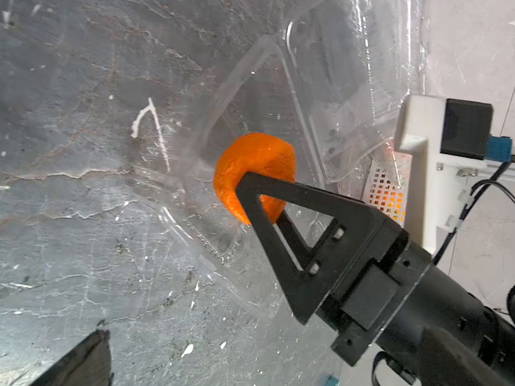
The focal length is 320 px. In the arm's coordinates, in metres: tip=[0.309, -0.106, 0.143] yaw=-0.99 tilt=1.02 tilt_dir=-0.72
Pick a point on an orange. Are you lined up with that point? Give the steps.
Orange: at (257, 156)
Spot straight below the gripper: (55, 244)
Offset right in the image ≈ 0.088 m
Offset up in the image ≈ 0.036 m
Image right, in the arm's axes = (cos(yaw), sin(yaw)) = (cos(-0.99), sin(-0.99)) = (0.549, -0.836)
Image up, in the arm's axes = (-sin(yaw), cos(yaw)) = (0.836, 0.549)
Move = offset right * image right + offset up * image up = 0.088 * (0.549, -0.836) + 0.036 * (0.836, 0.549) = (0.078, -0.054) m
New position = tip + move = (0.309, -0.106) + (0.078, -0.054) = (0.387, -0.160) m
Distance to move = sqrt(0.078^2 + (-0.054)^2) = 0.095 m
Lined up (within 0.02 m)? 0.095 >= 0.02, so no
